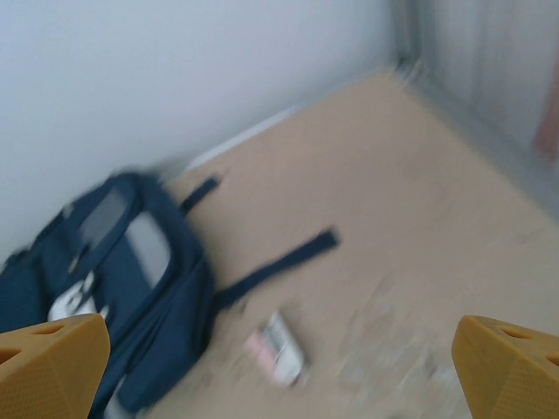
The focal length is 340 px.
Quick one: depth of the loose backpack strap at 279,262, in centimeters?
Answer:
Maybe 39.5 centimeters.
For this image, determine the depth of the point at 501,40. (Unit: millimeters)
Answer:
382 millimeters, roughly.
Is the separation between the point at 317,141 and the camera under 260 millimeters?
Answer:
No.
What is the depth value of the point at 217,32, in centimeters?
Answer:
Close to 47.2 centimeters.
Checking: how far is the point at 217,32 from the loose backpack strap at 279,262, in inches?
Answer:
The distance is about 12.9 inches.
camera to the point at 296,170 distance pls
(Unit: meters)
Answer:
Around 0.475 meters.
